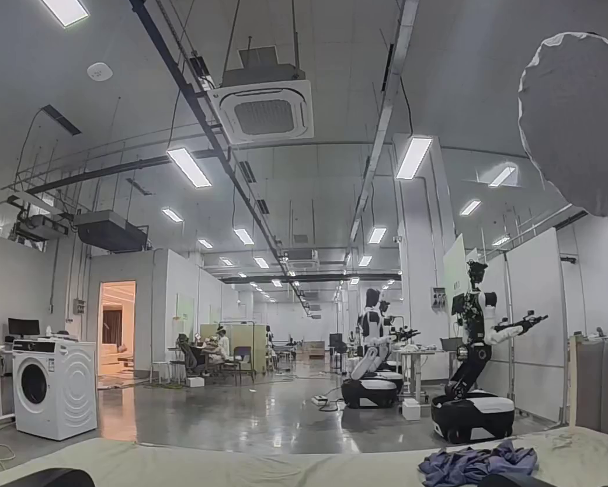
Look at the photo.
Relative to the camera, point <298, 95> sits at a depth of 323.2cm.
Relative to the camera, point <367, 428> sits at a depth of 285.4cm.
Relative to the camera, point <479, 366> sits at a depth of 241.4cm.
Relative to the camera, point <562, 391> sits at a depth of 209.8cm.
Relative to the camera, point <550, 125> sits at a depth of 124.6cm.
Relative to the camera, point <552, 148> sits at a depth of 129.0cm.
